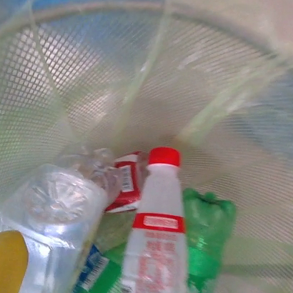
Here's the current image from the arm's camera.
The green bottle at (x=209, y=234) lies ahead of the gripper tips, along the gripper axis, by 12.8 cm.
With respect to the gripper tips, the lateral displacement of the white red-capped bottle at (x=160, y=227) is 0.3 cm to the left.
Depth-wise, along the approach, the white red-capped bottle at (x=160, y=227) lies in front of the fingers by 9.9 cm.
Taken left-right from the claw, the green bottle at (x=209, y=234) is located 4.2 cm to the right.
